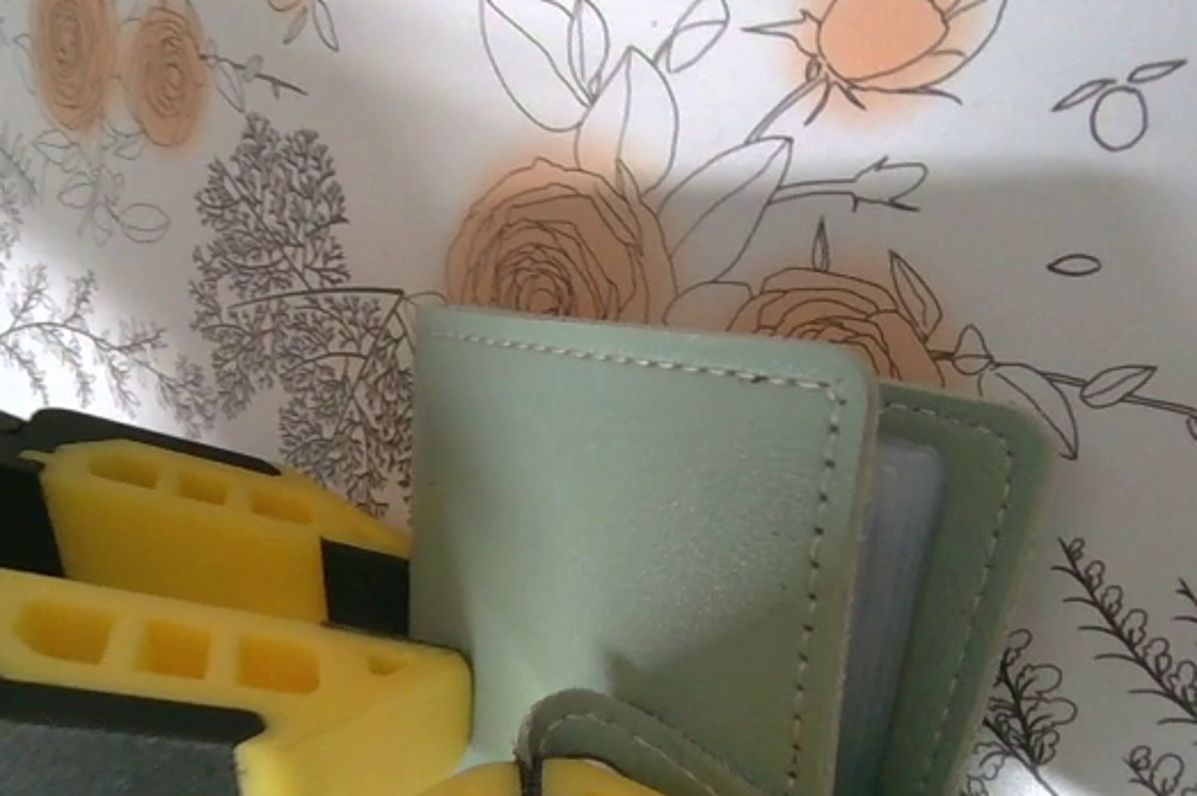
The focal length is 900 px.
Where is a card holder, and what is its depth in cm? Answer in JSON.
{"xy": [641, 515], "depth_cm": 9.3}
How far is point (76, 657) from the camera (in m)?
0.101
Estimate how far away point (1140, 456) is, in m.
0.086
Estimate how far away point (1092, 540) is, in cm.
8.9
